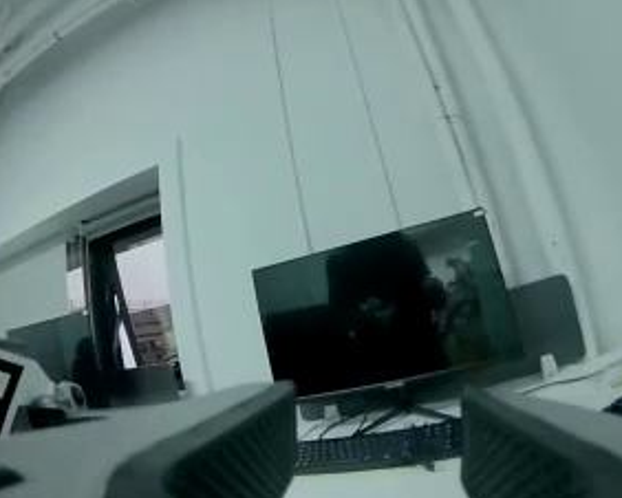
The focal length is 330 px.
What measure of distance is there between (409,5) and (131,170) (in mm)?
1297

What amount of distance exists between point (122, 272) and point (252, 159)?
1.045 meters

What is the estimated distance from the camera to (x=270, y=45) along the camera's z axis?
124.7 centimetres

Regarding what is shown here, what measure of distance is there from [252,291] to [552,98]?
1.218 meters

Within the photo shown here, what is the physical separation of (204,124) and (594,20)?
4.508 ft

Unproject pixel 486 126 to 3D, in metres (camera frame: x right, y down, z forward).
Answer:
(0.556, -0.400, 0.934)

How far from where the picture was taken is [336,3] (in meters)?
1.180

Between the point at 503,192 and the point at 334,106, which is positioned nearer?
the point at 503,192

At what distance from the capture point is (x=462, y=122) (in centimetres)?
91.6

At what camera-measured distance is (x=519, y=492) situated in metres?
0.058

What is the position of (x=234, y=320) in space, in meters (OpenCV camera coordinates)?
(-0.262, 0.244, 1.155)

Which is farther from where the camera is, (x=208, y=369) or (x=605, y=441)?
(x=208, y=369)

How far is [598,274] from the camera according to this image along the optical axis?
75.8 centimetres

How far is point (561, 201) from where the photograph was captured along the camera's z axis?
32.24 inches

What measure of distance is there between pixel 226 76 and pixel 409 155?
0.833 metres

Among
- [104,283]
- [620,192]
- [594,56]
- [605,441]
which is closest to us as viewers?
[605,441]

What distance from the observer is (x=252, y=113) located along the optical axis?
1227 mm

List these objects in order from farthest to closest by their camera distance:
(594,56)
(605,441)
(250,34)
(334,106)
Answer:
(250,34)
(334,106)
(594,56)
(605,441)

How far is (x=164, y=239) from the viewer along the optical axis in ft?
4.134

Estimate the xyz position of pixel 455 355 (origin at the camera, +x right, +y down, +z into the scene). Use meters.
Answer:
(0.322, 0.252, 0.701)

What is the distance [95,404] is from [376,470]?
95.7 cm

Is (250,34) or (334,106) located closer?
(334,106)

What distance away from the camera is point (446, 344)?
2.330 ft
